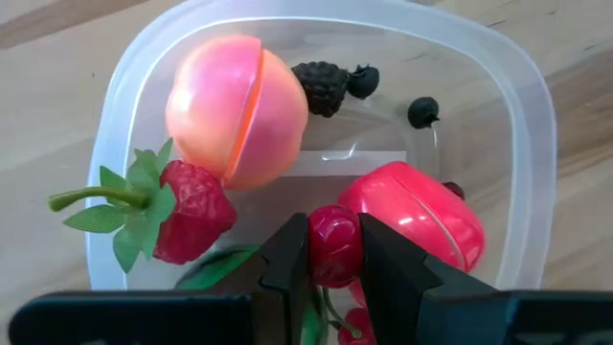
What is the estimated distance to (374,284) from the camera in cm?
8.5

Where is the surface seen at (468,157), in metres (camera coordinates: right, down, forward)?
(0.089, -0.010, 0.172)

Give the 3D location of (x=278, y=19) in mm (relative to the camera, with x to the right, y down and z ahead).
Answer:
(-15, -74, 147)

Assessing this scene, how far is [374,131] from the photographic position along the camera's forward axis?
0.159 metres

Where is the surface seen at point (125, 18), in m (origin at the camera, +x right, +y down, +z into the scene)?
(-0.078, -0.067, 0.131)

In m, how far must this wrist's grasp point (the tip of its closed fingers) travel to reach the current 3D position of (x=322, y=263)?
0.020

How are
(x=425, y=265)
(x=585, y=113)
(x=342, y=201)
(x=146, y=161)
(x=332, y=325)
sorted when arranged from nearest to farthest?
(x=425, y=265) < (x=146, y=161) < (x=342, y=201) < (x=332, y=325) < (x=585, y=113)

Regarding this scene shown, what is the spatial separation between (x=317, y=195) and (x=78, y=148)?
11.0cm

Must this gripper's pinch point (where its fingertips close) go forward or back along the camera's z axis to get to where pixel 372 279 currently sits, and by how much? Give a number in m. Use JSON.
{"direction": "back", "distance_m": 0.022}

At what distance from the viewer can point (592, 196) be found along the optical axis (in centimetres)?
19.1

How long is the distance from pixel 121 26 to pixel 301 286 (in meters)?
0.131

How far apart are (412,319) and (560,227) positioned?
18.4 centimetres

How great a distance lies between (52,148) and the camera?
0.132 metres

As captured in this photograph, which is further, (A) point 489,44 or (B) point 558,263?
(B) point 558,263

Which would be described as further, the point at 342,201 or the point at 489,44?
the point at 489,44

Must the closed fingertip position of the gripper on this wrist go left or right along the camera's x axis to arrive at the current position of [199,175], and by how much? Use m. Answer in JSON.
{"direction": "left", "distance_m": 0.045}

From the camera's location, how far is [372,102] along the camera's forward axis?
157mm

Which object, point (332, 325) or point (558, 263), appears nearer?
point (332, 325)

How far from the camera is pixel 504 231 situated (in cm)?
18.2

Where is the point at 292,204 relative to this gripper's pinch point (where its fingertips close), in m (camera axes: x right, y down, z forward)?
(-0.018, -0.005, 0.045)

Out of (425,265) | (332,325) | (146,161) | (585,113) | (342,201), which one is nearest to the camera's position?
(425,265)

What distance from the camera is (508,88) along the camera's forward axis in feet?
0.564

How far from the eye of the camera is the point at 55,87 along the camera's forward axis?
130 millimetres

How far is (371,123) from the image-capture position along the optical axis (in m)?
0.158

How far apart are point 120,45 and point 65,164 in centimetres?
5.7

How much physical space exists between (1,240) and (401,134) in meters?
0.190

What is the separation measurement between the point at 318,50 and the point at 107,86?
0.317 feet
